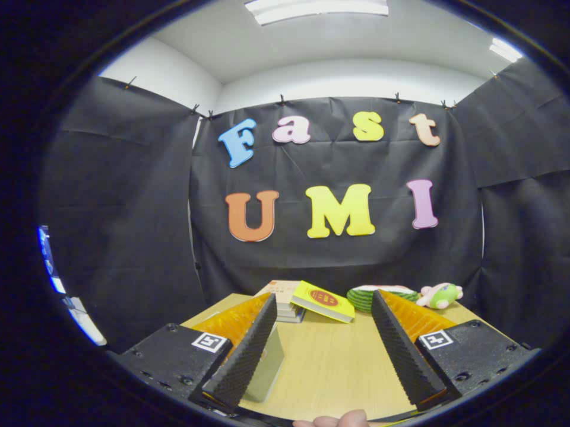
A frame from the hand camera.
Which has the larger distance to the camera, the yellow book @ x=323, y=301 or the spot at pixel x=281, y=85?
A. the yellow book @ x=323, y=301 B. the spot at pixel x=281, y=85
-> B
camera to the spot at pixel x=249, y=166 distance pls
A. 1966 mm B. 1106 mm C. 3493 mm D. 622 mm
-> B
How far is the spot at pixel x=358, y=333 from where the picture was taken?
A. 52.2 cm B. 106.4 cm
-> A
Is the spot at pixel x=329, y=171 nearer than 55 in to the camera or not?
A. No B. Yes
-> B
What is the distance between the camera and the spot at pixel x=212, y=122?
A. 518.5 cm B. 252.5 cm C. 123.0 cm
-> C
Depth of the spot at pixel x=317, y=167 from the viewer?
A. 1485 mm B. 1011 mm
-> B
